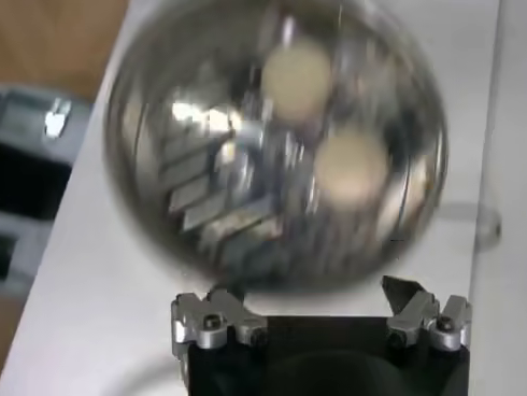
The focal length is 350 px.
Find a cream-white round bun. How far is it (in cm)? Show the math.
Position in the image: (297, 70)
Opposite edges: (296, 40), (296, 122)
Apparent span = 122 − 40 = 82 px
True span ≈ 8.2 cm
Distance = focal length × true span / apparent span = 350 × 8.2 / 82 = 35.0 cm
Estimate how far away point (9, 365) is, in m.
0.42
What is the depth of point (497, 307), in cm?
52.6
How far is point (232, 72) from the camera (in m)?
0.37
